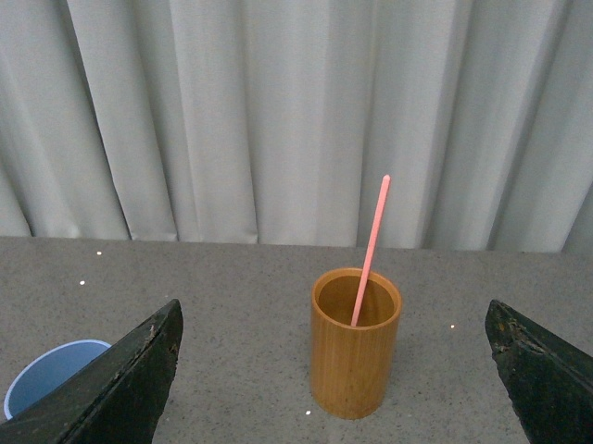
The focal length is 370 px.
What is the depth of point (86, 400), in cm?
6.4
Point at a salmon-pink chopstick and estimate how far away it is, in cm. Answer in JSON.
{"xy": [385, 182], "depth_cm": 34.9}
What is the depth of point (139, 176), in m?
0.572
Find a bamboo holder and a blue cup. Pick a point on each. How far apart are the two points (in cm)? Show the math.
Bamboo holder: at (350, 356), depth ≈ 31.8 cm
Blue cup: at (52, 369), depth ≈ 31.0 cm
Offset across the image ≈ 25.4 cm
Depth offset = 31.8 − 31.0 = 0.8 cm
Straight-line distance = √(offset across the image² + depth offset²) = √(25.4² + 0.8²) = 25.4 cm
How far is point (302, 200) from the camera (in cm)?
59.9
